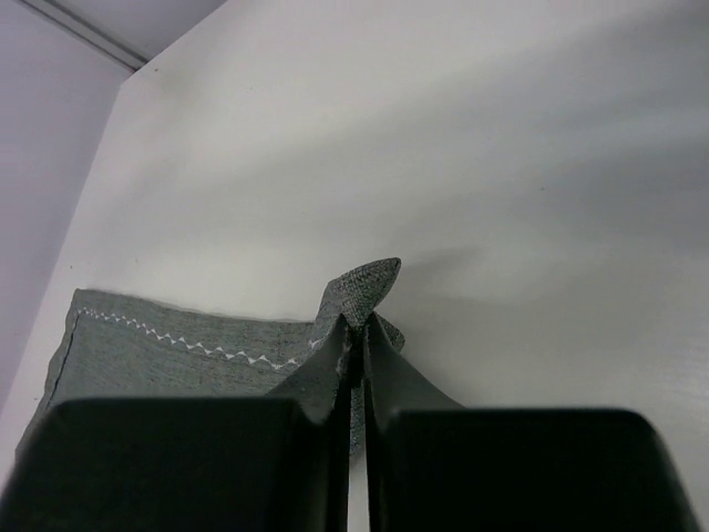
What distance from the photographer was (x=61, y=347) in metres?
0.44

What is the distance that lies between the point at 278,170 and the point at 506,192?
0.16 m

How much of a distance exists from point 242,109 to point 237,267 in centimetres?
14.5

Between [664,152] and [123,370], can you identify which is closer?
[664,152]

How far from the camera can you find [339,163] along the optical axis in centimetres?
24.6

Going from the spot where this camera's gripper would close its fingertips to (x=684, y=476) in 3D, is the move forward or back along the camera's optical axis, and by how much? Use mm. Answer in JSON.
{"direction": "back", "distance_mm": 37}

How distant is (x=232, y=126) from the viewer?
351 mm

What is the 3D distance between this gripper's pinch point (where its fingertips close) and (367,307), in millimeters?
11

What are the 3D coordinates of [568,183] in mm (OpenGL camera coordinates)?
(75, 30, -156)

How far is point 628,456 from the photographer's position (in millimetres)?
32

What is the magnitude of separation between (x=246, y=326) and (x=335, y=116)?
0.14 metres

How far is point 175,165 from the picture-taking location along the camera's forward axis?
40.3 centimetres

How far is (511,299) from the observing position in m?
0.16

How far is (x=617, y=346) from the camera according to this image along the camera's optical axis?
13.1cm

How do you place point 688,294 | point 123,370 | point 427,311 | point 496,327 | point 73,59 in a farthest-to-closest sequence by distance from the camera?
point 73,59, point 123,370, point 427,311, point 496,327, point 688,294

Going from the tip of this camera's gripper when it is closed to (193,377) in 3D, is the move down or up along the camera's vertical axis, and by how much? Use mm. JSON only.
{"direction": "down", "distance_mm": 51}

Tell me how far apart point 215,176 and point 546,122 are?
10.07 inches

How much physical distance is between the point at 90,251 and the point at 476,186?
0.48 meters

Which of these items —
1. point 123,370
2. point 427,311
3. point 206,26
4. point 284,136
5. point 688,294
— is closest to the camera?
point 688,294

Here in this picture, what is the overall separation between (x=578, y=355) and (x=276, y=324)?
151mm

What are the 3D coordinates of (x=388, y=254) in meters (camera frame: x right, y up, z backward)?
(0.013, 0.006, -0.202)

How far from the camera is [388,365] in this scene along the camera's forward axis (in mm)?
99

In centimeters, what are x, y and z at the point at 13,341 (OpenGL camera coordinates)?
(-46.9, -10.0, -58.1)

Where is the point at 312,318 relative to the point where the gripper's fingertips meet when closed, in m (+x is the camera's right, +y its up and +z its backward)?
(-0.023, -0.007, -0.072)

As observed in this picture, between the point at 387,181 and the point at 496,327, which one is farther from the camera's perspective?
the point at 387,181

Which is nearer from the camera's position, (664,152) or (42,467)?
(42,467)

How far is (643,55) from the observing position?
0.15 metres
